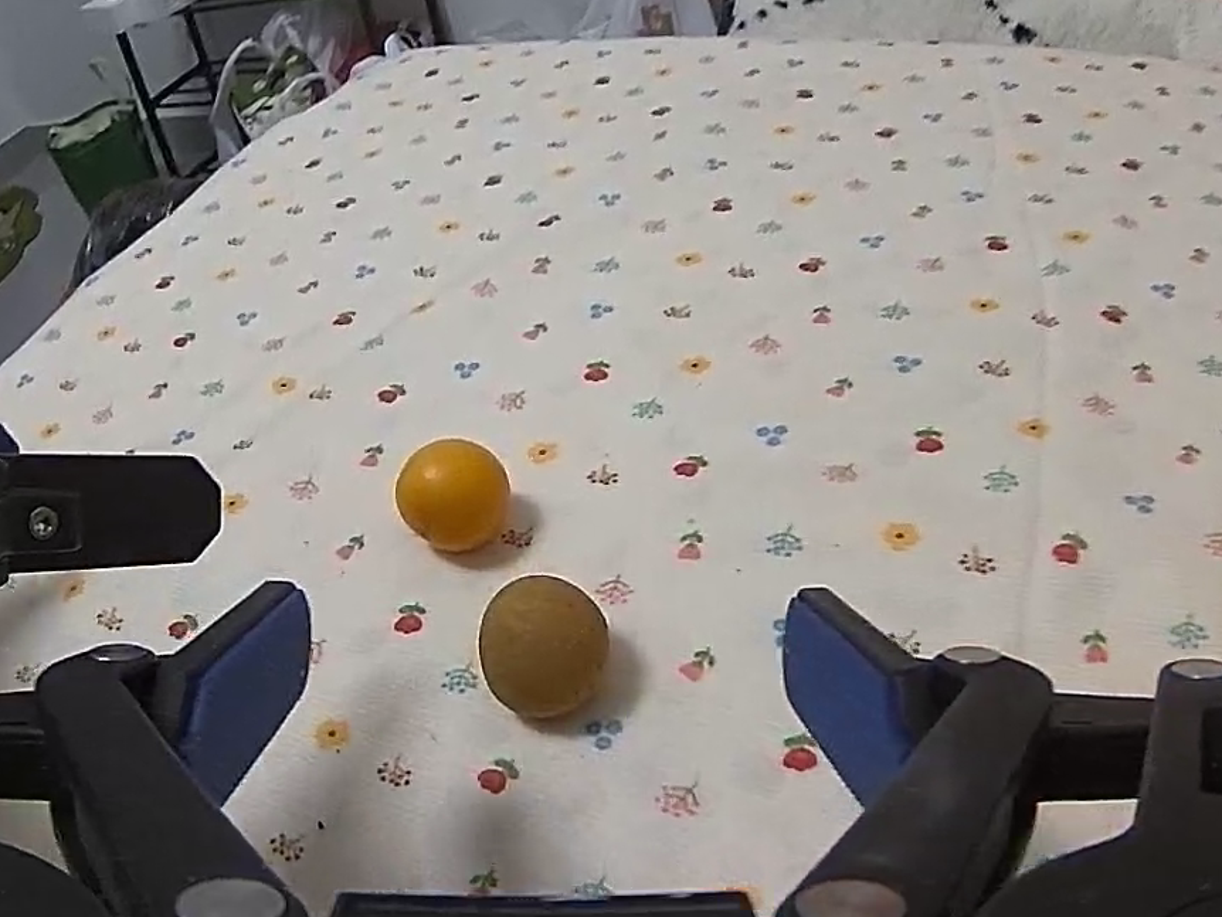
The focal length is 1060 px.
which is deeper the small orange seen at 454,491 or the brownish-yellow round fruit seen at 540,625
The small orange, I'd say.
